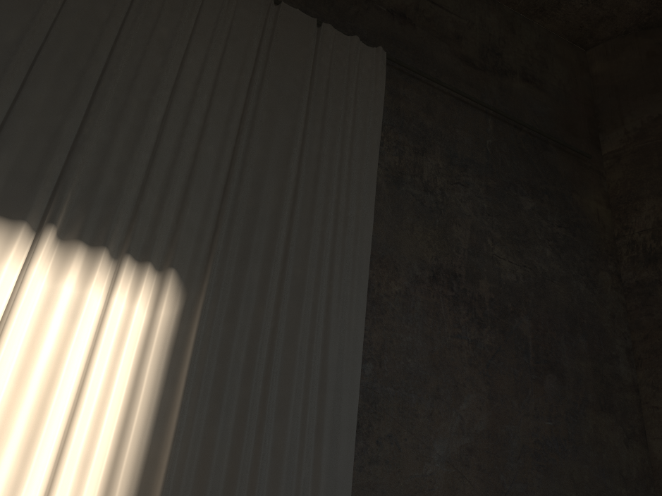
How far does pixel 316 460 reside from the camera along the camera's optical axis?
16.8ft

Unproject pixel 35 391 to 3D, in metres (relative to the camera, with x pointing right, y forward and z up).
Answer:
(-2.18, 4.47, -1.05)

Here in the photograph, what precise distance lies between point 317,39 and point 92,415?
18.1ft

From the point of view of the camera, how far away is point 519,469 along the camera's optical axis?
6175 millimetres

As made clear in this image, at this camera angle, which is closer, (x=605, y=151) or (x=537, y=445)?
(x=537, y=445)

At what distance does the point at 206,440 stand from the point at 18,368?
1501 millimetres

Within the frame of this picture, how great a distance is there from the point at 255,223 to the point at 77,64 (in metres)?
2.27

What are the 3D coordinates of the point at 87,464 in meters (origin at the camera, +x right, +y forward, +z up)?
(-1.77, 4.32, -1.56)

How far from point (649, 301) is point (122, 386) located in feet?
22.3

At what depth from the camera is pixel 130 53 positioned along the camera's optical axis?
21.8 feet

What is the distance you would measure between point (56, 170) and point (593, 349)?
6.34 m

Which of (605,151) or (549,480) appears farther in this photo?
(605,151)

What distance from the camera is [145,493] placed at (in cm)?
441

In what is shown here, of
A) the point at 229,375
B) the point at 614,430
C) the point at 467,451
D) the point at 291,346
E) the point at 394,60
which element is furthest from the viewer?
the point at 394,60

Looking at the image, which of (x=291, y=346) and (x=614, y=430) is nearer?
(x=291, y=346)

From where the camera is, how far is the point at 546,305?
767 cm

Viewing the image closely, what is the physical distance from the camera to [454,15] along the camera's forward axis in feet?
33.4

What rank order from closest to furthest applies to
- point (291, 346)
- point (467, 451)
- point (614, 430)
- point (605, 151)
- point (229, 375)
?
1. point (229, 375)
2. point (291, 346)
3. point (467, 451)
4. point (614, 430)
5. point (605, 151)

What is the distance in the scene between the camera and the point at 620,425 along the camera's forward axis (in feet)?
23.4

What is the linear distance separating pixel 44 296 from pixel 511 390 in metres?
4.77

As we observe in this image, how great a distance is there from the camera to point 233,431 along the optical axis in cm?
493

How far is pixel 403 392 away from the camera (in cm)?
606

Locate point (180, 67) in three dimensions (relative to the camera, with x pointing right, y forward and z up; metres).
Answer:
(-1.58, 6.88, 1.87)
